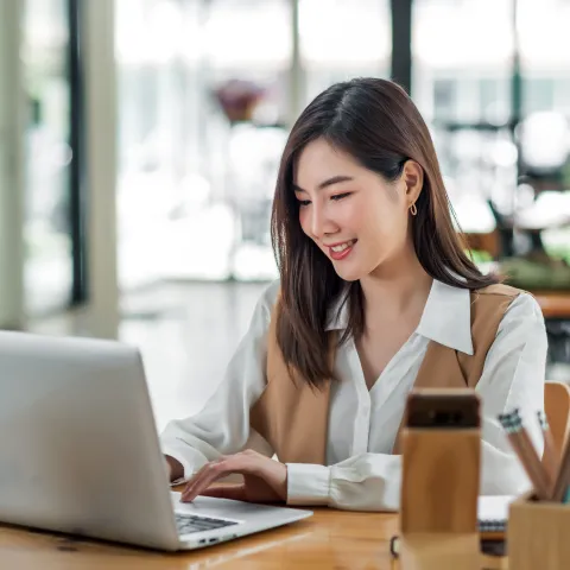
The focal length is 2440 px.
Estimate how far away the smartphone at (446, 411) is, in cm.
287.1
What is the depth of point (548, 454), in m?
2.95
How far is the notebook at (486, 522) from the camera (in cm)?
313.1
